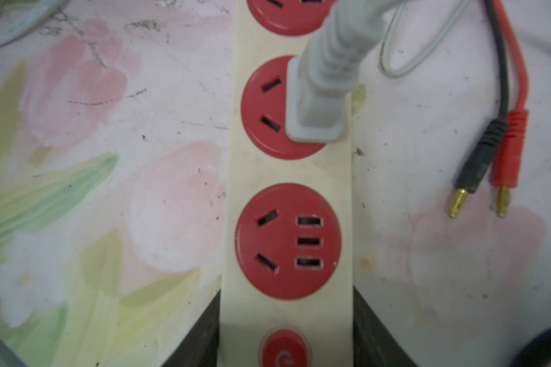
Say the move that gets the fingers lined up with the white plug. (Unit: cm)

right by 1.0 centimetres; up by 8.5 centimetres

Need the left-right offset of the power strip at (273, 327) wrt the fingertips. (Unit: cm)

left by 0.4 centimetres

